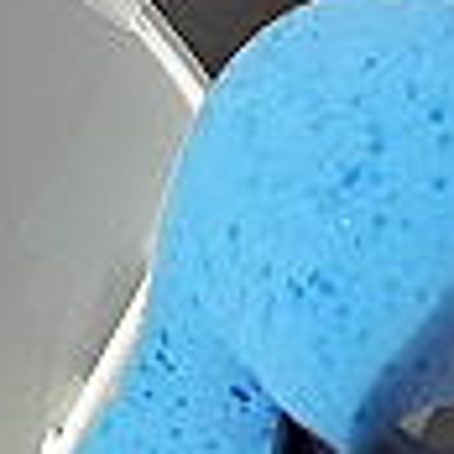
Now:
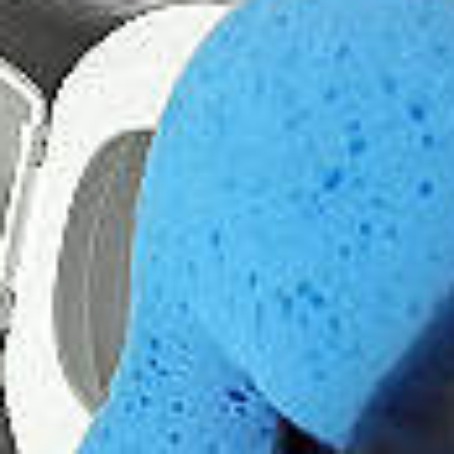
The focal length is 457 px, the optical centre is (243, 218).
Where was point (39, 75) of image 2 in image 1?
[191, 39]
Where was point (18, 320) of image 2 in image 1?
out of view
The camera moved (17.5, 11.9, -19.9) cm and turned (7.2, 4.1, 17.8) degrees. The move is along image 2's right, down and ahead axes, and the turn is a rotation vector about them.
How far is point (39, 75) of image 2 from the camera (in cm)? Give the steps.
Match in image 1: (191, 39)
Lens distortion: small
With the camera's turn undone = (191, 39) rotated by (-7.2, -4.1, -17.8) degrees = (118, 128)
Shift in x = 118 - 39 = 79 px
Pixels from centre = 118 - 243 = -125 px
Depth = (focal length * move right - pixels from centre * move ahead) / shift = (457 * 17.5 - (-125) * (-19.9)) / 79 = (7997.5 - 2487.5) / 79 = 5510 / 79 = 69.7 cm
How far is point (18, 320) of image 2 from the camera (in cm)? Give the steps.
Match in image 1: out of view, so can't triangulate
Depth by eye ≈ 44.9 cm
